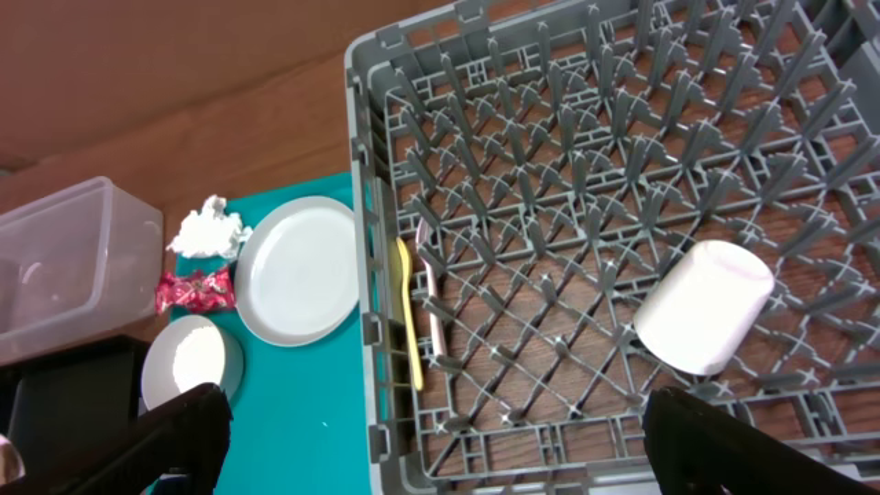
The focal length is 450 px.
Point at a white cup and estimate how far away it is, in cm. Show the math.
Position in the image: (695, 316)
Endpoints: (664, 362), (743, 249)
Size in the image = √((743 - 664)² + (362 - 249)²) = 138 px
True size ≈ 10.1 cm
Depth = focal length · true size / size in the image = 450 · 10.1 / 138 = 32.9 cm
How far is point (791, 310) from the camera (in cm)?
37.8
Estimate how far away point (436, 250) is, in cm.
49.6
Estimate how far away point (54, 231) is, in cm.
65.8
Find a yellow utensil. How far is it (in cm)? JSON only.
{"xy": [402, 245], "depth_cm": 47.7}
